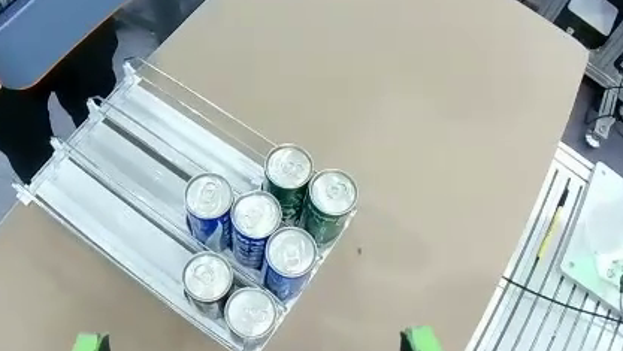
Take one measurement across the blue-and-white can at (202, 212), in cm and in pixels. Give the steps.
Actual size: about 4.3 cm
Endpoints: (187, 212), (229, 212)
Size in the image = 229 - 187 = 42 px
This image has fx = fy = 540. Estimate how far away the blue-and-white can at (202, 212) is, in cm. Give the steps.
Distance from the camera = focal length * actual size / size in the image = 540 * 4.3 / 42 = 55.3 cm
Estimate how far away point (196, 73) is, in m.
0.773
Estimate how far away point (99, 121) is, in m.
0.729
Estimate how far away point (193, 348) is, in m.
0.621
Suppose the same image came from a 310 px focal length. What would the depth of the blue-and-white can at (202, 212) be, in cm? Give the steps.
Distance from the camera = focal length * actual size / size in the image = 310 * 4.3 / 42 = 31.7 cm
